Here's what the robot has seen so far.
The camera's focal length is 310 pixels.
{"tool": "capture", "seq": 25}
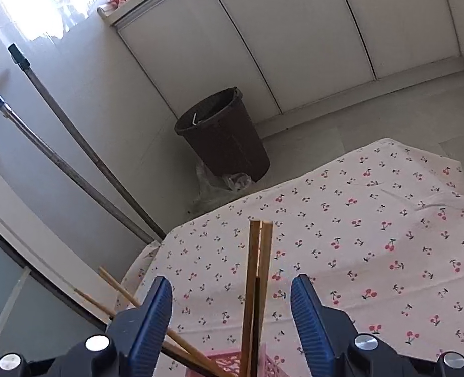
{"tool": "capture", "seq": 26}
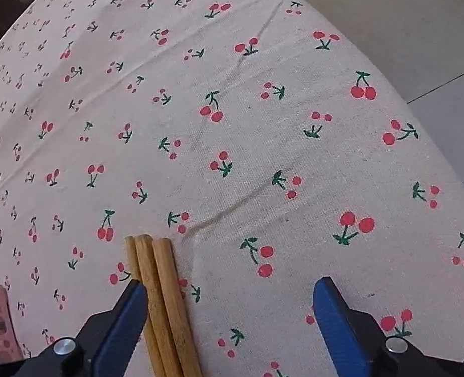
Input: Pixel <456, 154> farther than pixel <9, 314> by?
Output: 6.0 inches behind.
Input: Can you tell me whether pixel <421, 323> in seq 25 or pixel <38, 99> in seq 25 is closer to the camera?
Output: Pixel <421, 323> in seq 25, by the look of it.
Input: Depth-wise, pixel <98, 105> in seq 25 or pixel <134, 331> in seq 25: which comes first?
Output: It's pixel <134, 331> in seq 25.
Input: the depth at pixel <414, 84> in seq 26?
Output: I'd say 14.8 inches.
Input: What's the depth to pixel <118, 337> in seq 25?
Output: About 3.0 inches.
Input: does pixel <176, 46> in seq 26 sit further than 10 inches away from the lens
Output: No
